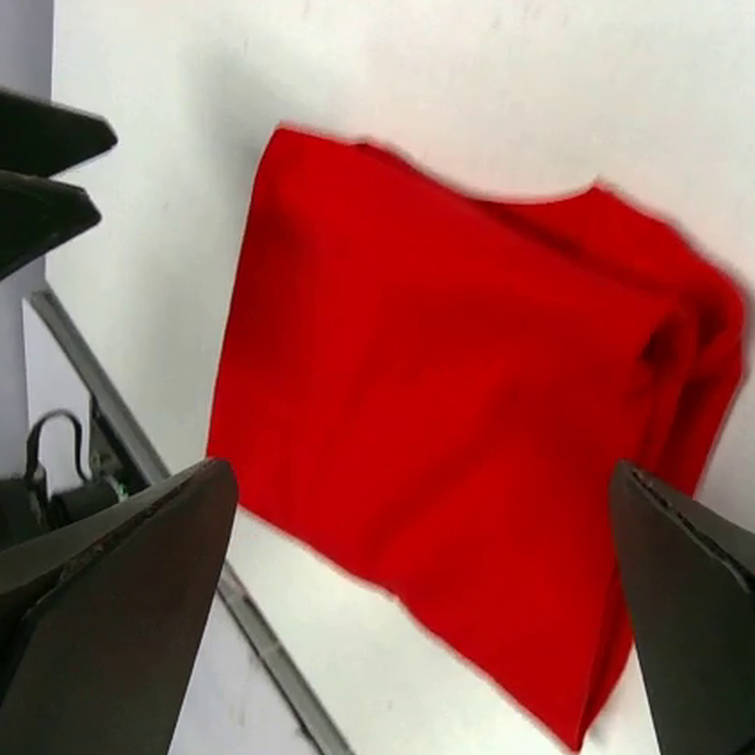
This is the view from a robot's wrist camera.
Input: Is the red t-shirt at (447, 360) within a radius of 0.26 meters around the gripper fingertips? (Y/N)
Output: Y
